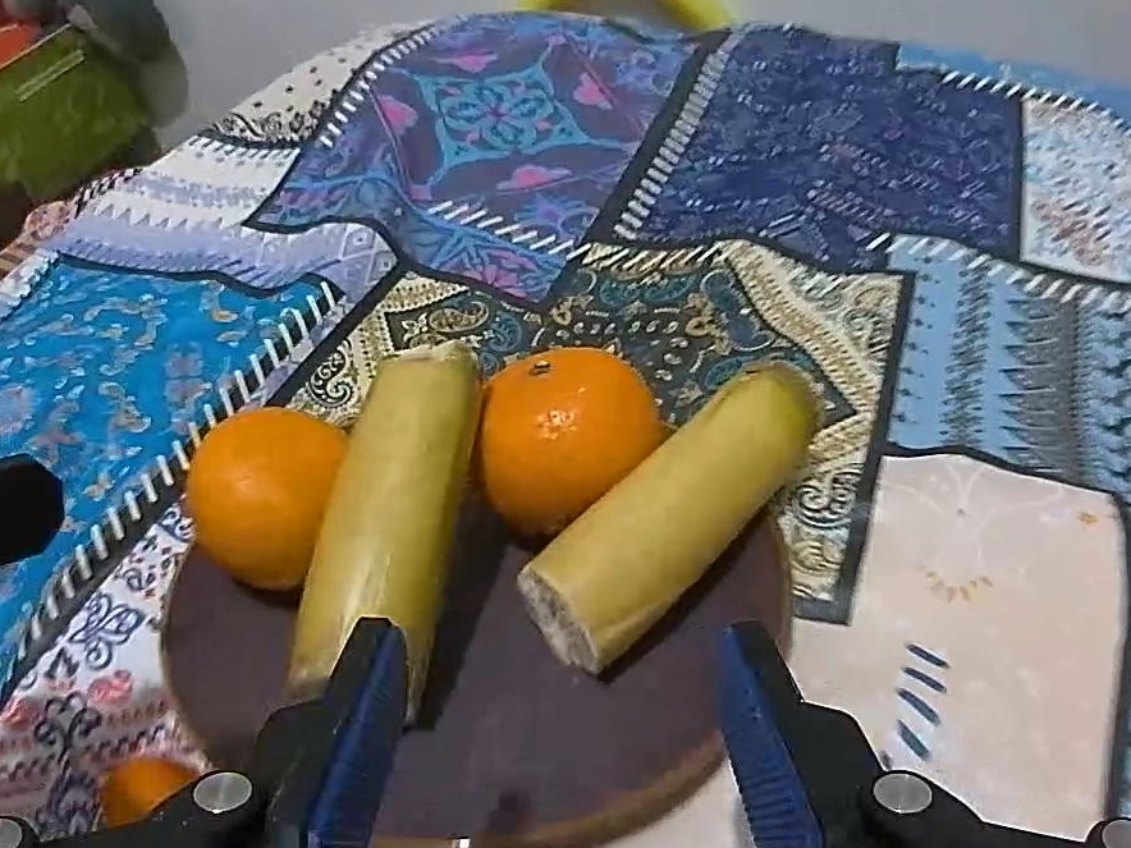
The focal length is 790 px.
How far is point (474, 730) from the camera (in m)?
0.203
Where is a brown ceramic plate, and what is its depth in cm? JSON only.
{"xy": [531, 761], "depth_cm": 19.0}
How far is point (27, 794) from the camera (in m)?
0.202
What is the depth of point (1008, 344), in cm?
29.9
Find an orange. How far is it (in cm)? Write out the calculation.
Pixel: (567, 420)
Edge pixels: (485, 487), (631, 367)
Apparent size = √((631 − 485)² + (487 − 367)²) = 189 px
Real size ≈ 5.8 cm
Distance from the camera = focal length × real size ÷ apparent size = 790 × 5.8 ÷ 189 = 24.2 cm
